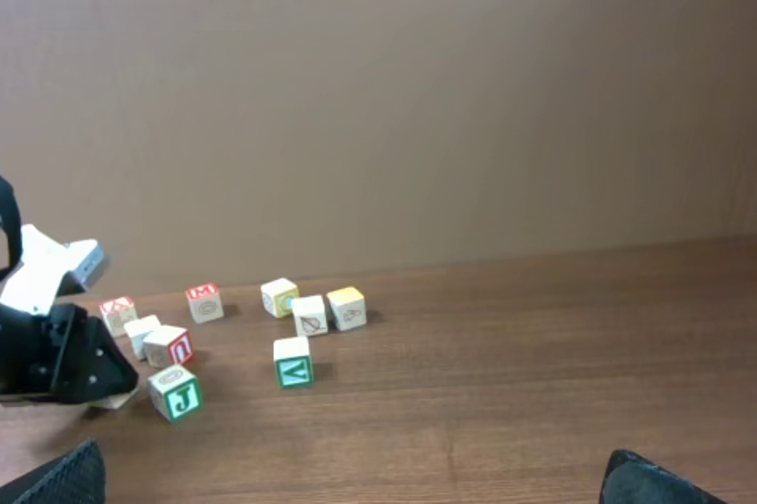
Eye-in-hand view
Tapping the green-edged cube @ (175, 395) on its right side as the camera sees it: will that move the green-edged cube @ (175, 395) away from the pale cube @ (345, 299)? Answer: yes
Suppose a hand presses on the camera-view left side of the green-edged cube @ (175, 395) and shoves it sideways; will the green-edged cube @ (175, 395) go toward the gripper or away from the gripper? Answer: toward the gripper
